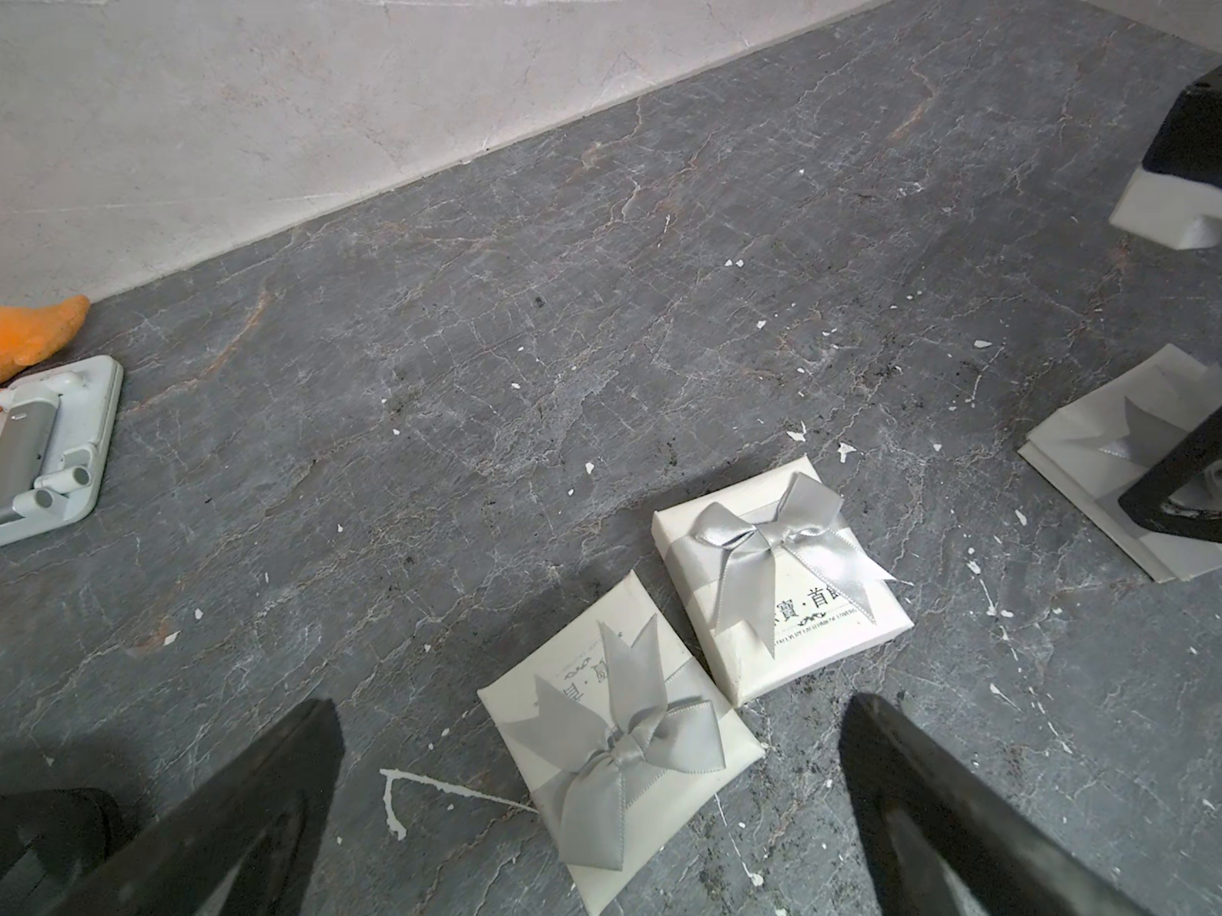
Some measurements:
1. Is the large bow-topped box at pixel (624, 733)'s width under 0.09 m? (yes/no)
yes
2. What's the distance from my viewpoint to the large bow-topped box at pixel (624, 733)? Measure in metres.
0.177 m
